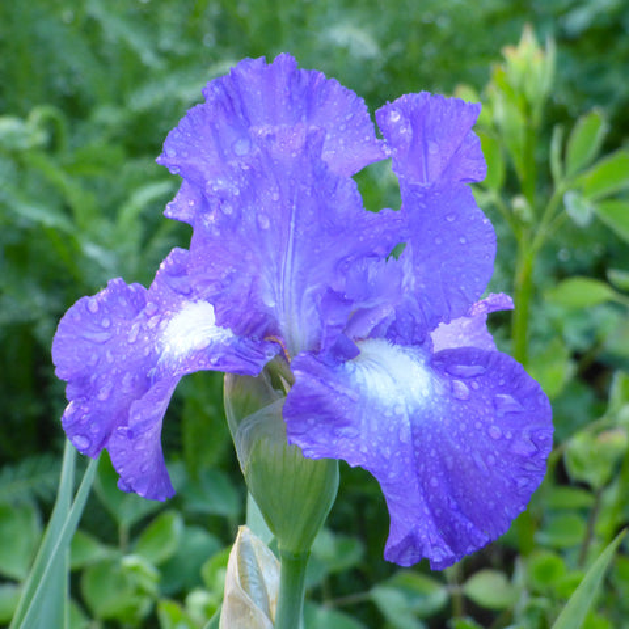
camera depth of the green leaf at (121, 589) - 21.3 inches
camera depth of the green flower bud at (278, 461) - 12.7 inches
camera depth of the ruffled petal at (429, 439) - 11.8 inches
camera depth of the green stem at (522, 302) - 20.8 inches
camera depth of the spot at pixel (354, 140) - 13.2 inches
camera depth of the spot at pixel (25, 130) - 25.5 inches
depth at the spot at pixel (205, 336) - 13.0 inches
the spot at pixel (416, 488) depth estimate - 11.7 inches
